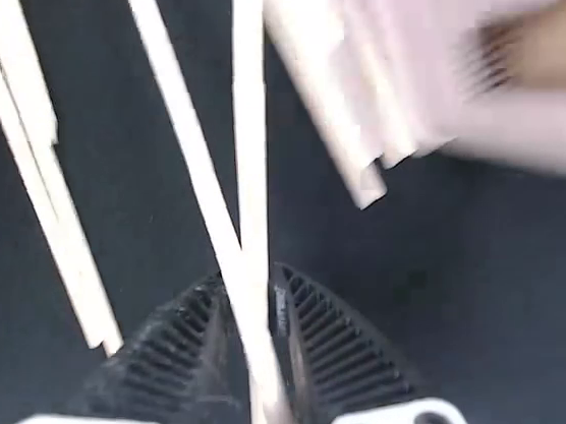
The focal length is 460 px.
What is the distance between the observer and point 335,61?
0.207 meters

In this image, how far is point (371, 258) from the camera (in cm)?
23.2

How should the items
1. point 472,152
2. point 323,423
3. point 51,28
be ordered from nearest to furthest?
point 323,423 < point 51,28 < point 472,152

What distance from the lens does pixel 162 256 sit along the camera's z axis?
0.205 metres

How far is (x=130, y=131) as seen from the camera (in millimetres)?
191

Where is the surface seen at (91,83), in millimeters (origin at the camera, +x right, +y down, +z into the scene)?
(-75, -50, 184)

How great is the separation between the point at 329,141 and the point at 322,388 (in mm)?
142

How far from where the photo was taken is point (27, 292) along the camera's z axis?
194 mm

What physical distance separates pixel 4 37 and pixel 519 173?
0.801 ft

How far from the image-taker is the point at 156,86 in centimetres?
19.0

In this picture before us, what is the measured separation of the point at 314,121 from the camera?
21.0 centimetres

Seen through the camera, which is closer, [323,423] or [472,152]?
[323,423]

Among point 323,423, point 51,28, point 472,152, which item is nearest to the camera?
point 323,423

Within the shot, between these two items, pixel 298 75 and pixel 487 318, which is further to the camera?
pixel 487 318

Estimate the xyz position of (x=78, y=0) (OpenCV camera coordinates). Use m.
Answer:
(-0.077, -0.080, 0.176)

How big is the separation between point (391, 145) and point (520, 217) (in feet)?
0.294

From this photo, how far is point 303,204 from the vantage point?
217 millimetres

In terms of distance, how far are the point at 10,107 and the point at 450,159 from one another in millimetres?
196

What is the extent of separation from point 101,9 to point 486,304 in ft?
0.777

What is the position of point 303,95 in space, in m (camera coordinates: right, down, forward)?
(0.009, -0.052, 0.207)

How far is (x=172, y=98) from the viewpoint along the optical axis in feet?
0.631

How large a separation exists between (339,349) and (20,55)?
16.2 centimetres

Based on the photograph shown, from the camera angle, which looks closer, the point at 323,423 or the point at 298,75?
the point at 323,423
